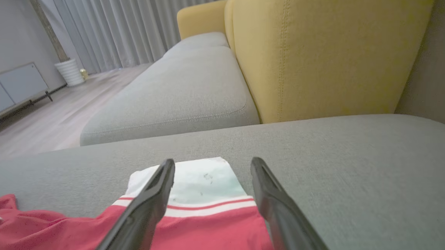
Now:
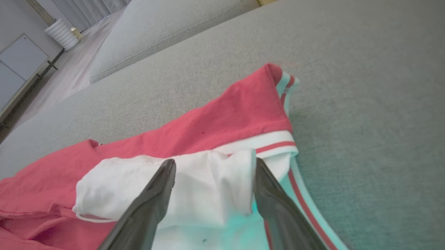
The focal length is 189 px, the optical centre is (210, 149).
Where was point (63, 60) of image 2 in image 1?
[61, 94]
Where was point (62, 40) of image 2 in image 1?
[68, 76]
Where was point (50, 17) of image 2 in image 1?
[64, 55]
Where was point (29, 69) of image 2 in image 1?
[23, 94]
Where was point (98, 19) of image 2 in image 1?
[109, 68]
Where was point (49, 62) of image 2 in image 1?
[47, 92]
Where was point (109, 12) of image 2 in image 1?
[121, 65]
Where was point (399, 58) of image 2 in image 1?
[399, 246]
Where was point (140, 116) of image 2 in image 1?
hidden
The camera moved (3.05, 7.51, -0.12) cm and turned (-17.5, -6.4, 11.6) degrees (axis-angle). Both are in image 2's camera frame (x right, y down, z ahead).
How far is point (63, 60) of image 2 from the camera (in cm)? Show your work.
Same point in image 1: (61, 94)
Lens distortion: small
With the camera's turn undone = (61, 94) rotated by (17.5, 6.4, -11.6) degrees = (64, 64)
Parallax in y = 64 - 60 = 4 px, too small to triangulate
Estimated depth ≈ 261.0 cm
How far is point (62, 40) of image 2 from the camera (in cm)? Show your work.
Same point in image 1: (68, 76)
Lens distortion: too large to triangulate
Estimated depth ≈ 274.5 cm
